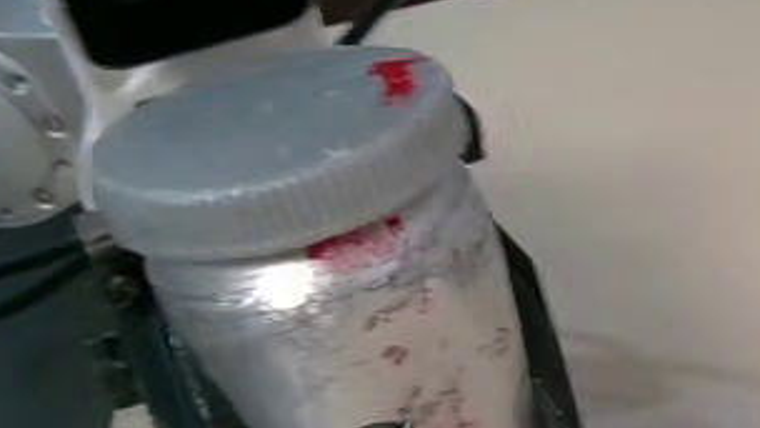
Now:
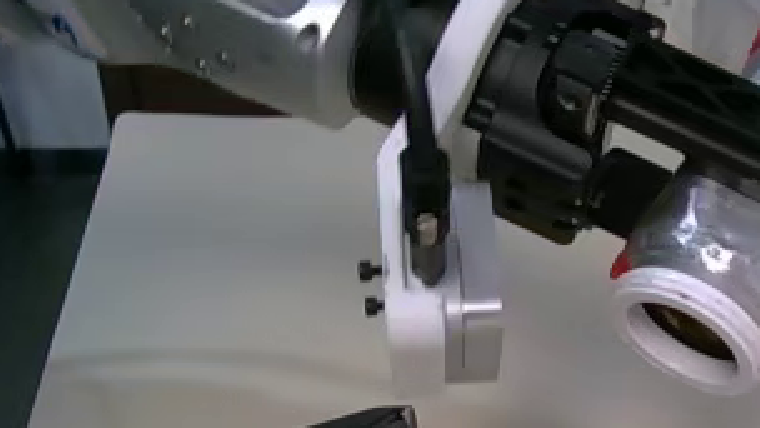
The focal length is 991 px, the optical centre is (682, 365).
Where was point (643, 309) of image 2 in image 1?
moved
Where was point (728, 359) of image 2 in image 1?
moved
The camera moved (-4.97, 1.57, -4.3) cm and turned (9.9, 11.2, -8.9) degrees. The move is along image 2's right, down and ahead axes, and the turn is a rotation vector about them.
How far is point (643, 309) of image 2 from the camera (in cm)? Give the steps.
In image 1: it moved, so can't triangulate
Depth ≈ 28.7 cm
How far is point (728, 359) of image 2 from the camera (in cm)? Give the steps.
In image 1: it moved, so can't triangulate
Depth ≈ 29.7 cm
